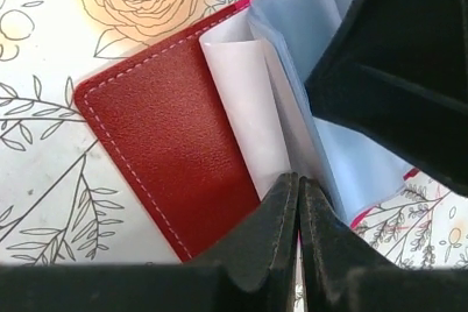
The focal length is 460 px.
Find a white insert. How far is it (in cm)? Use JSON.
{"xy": [235, 98], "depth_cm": 14.8}
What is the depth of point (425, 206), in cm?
22.5
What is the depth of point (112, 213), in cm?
14.4
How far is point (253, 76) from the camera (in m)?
0.146
